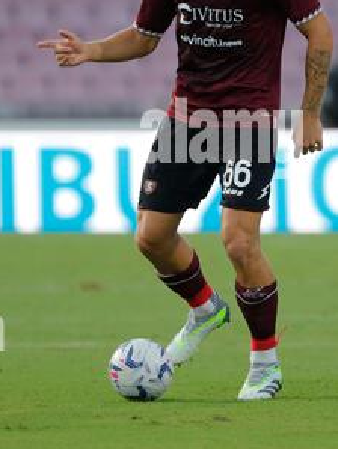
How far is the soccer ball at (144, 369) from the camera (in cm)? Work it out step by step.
Edges: (108, 369), (173, 369)
True size ≈ 28.6 cm
Apparent size = 173 − 108 = 65 px
Focal length ≈ 3450 px
Distance from the camera = focal length × true size / apparent size = 3450 × 28.6 / 65 = 1518.0 cm
